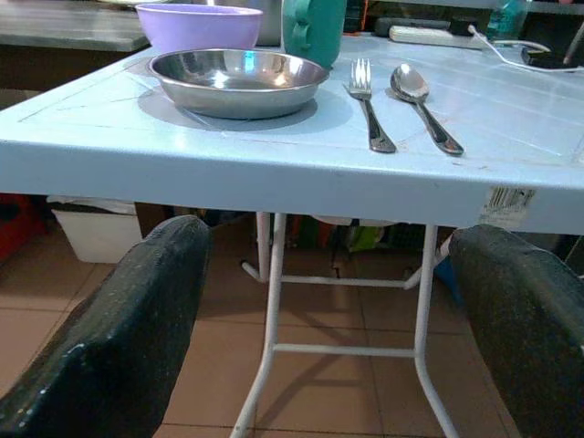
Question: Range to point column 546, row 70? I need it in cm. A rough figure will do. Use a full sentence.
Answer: Seen from the camera, point column 546, row 70 lies at a depth of 59 centimeters.

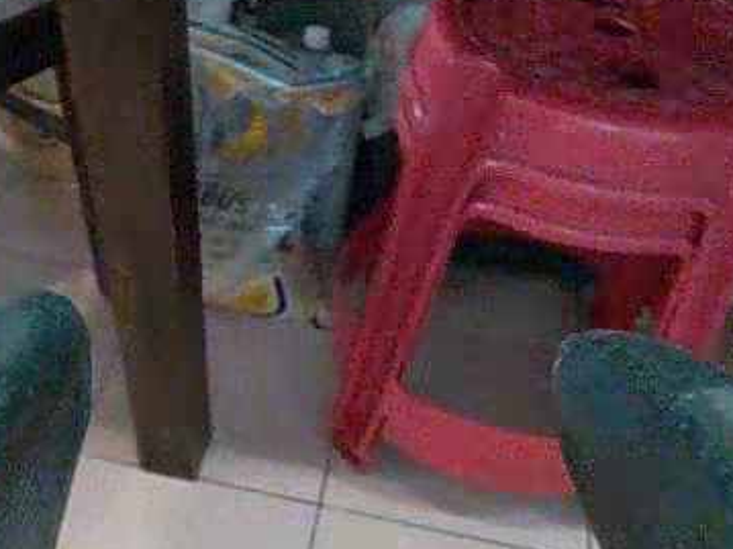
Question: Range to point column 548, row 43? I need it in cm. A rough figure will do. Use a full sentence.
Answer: Seen from the camera, point column 548, row 43 lies at a depth of 67 centimeters.

